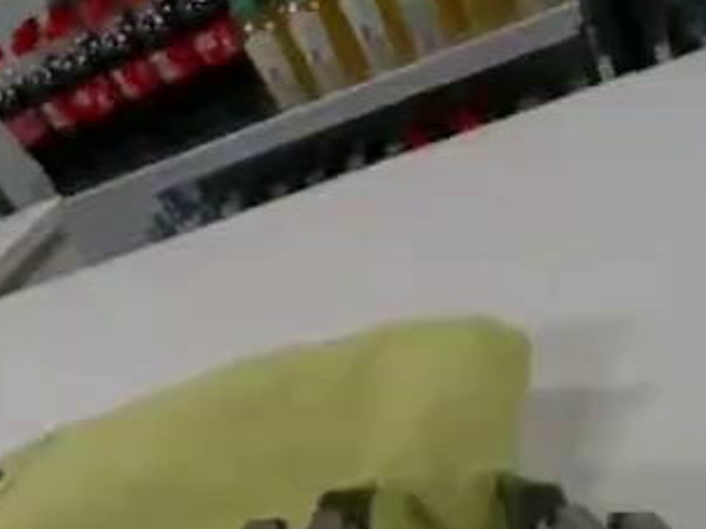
The estimated depth of the spot at <690, 66> from the camera is 18.3 inches.
The estimated distance from the spot at <581, 425> to the shirt at <227, 504> is 4.9 inches.
A straight line from the spot at <690, 66> to the spot at <229, 178> would be 40.7 inches long.
The shirt at <227, 504> is at a depth of 10.2 inches.
The range from the camera to the spot at <252, 22> is 42.4 inches.
Seen from the camera, the spot at <106, 122> lies further off than the spot at <453, 227> by about 31.0 inches.
